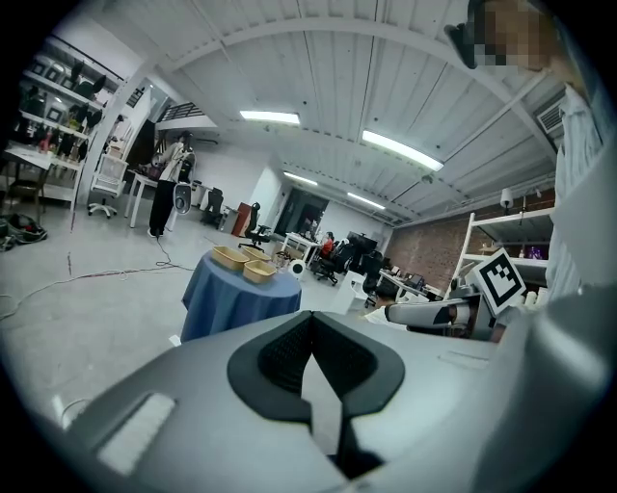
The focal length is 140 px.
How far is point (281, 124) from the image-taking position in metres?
2.567

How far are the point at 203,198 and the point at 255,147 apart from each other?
227.9cm

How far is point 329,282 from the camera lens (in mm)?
3491

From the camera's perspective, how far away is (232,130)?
323.6 centimetres

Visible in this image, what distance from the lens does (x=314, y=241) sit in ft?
12.635

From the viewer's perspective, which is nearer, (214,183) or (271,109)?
(271,109)

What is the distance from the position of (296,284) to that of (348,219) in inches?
187.22

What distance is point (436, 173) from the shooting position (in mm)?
2041

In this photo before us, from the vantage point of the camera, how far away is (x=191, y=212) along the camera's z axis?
3215 millimetres

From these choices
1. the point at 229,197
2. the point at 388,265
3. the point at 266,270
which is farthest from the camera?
the point at 388,265

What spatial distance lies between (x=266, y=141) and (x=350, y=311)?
4418 millimetres

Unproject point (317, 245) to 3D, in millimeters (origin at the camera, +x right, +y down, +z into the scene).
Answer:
(151, 52, 3255)

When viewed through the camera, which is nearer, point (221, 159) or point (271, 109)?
point (271, 109)

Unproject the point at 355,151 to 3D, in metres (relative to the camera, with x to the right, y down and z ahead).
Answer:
(0.851, -1.757, 2.471)

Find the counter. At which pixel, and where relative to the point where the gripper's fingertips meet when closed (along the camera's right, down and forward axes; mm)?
(237,302), offset (-260, 155, 340)

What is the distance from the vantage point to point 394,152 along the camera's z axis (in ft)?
7.061

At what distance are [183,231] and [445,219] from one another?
18.177 ft

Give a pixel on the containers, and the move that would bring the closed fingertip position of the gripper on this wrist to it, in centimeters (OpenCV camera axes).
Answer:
(243, 262), offset (-29.6, 3.1, 47.5)

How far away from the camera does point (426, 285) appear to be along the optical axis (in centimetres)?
200.6
